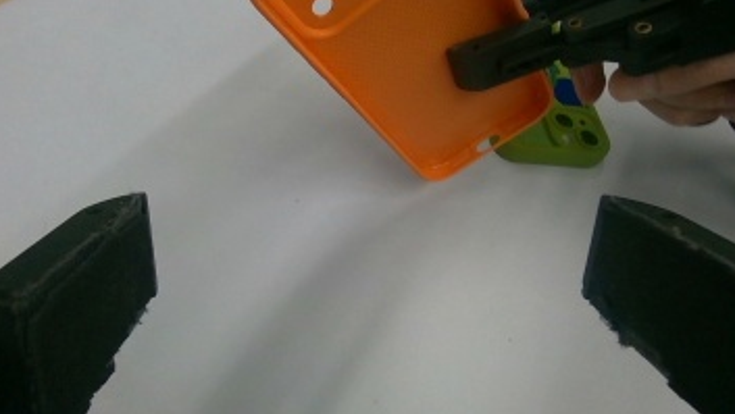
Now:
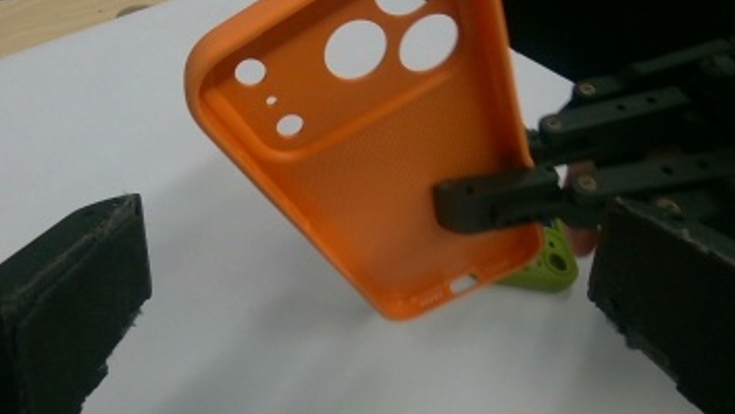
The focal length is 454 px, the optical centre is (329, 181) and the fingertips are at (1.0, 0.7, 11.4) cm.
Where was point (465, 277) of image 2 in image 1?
[489, 138]
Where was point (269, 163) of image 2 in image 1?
[311, 40]
